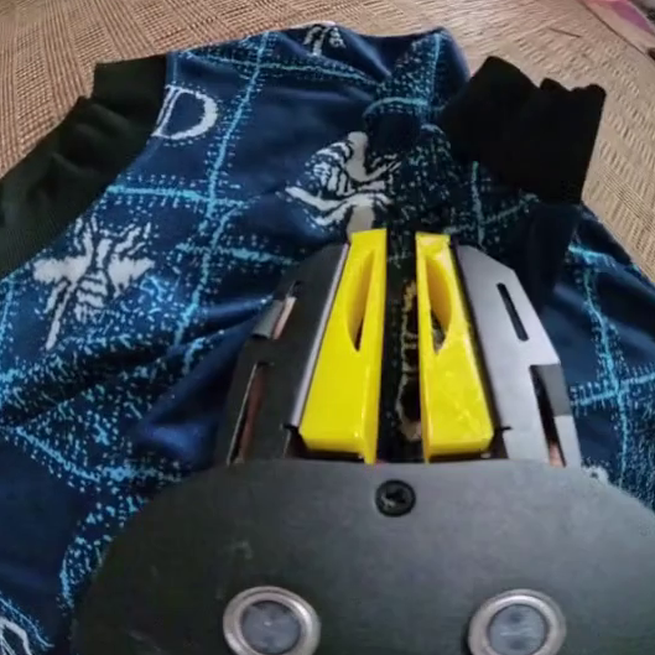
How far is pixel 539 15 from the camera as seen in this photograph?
1.018 feet

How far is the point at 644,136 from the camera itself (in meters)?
0.269

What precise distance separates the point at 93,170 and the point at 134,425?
16.0 centimetres

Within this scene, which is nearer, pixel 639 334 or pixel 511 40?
pixel 639 334

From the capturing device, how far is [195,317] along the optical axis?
178 millimetres

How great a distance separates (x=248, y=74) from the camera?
0.737 ft

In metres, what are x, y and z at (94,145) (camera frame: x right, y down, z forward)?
(-0.169, -0.109, 0.196)

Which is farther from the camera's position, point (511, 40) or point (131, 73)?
point (511, 40)

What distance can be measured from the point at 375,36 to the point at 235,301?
26.5cm

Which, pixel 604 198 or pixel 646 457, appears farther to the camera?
pixel 604 198

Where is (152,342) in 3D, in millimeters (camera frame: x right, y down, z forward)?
(-88, 11, 172)

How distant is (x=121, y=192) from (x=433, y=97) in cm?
23.0

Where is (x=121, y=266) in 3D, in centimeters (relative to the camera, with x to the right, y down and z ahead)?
(-11.8, -2.7, 18.4)

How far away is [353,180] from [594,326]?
0.194 meters

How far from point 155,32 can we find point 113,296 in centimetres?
26.4

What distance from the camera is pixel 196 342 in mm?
174

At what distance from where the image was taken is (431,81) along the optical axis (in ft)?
0.687

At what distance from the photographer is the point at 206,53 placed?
22.2 cm

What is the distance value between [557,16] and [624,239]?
43.7 cm

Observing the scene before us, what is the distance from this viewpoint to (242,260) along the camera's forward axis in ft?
0.626

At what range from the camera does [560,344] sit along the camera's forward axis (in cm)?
19.3
